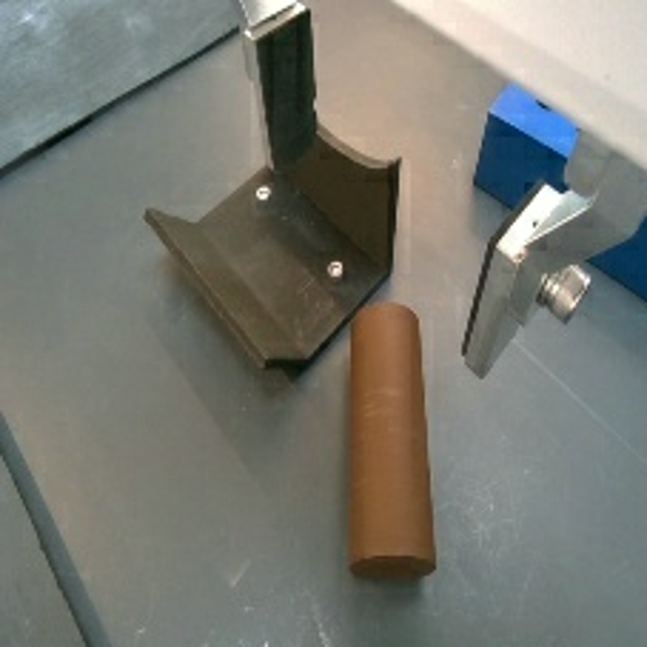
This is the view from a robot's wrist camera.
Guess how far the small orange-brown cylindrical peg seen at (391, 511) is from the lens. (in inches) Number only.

7.7

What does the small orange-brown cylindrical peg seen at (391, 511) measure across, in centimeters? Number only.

3.6

